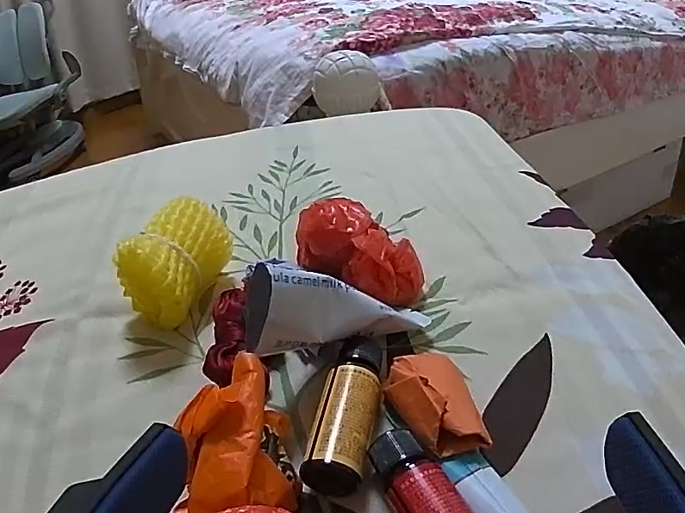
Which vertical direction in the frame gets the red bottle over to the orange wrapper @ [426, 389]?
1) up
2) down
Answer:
1)
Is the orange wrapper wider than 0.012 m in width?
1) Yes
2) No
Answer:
1)
